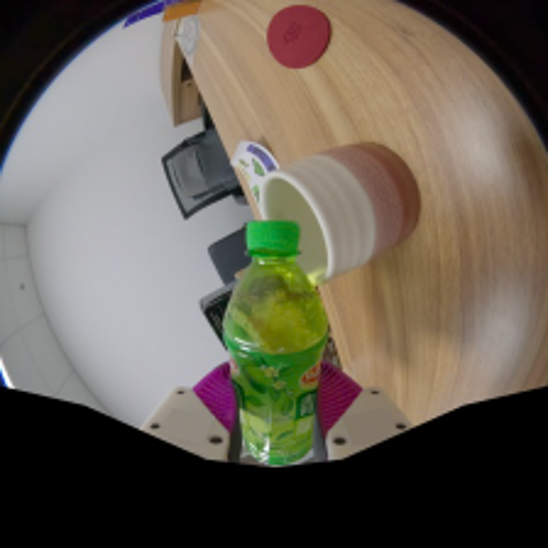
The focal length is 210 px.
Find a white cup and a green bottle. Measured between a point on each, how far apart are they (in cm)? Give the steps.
White cup: pixel (351, 204), depth ≈ 9.5 cm
Green bottle: pixel (275, 326), depth ≈ 8.9 cm
Difference across the image ≈ 6.7 cm
Depth difference = 9.5 − 8.9 = 0.6 cm
Total distance = √(difference across the image² + depth difference²) = √(6.7² + 0.6²) = 6.7 cm
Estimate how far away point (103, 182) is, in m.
1.08
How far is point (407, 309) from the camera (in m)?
0.17
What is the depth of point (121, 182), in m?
1.14
